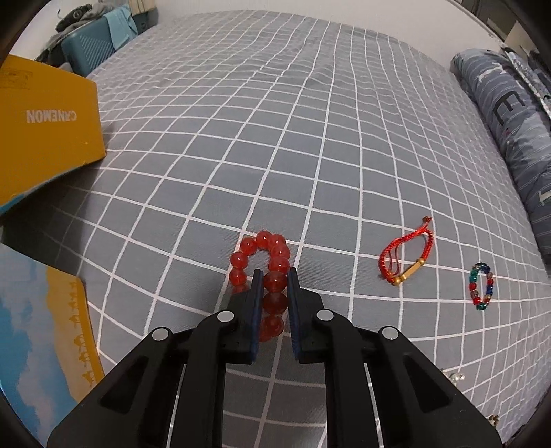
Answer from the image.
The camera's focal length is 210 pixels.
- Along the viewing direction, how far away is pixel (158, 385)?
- Approx. 0.041 metres.
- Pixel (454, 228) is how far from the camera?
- Approx. 0.197 metres.
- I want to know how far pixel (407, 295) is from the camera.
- Approx. 0.156 metres.
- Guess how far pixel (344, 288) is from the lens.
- Approx. 0.159 metres.
